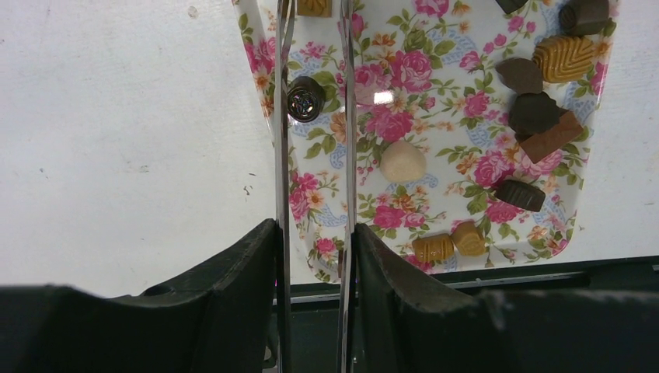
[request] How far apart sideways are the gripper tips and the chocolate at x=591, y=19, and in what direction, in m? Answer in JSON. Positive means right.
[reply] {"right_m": 0.151}
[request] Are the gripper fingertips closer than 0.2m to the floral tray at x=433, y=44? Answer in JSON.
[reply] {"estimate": true}
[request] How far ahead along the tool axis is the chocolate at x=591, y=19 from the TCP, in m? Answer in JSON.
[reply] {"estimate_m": 0.111}
